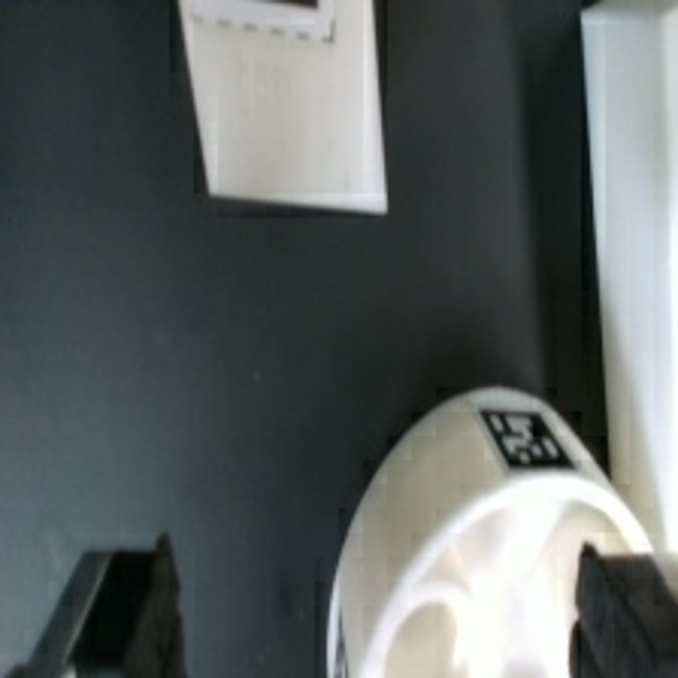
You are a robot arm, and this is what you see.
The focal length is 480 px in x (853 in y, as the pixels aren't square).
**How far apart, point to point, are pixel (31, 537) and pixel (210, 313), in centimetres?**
~6.5 cm

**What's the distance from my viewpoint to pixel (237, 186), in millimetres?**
~92 mm

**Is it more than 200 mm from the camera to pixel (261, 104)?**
Nope

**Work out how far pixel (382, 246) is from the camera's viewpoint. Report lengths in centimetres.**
~13.6 cm

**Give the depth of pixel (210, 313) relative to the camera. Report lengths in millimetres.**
~133 mm

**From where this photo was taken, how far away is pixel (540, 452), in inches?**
~5.2 in

